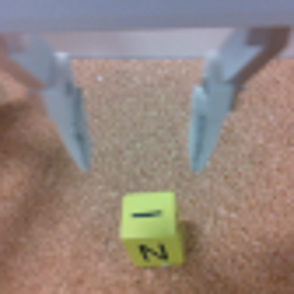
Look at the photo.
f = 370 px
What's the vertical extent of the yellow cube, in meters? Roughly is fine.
0.04 metres
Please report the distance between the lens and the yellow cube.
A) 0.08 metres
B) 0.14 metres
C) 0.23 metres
C
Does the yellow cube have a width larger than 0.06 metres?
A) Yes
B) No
B
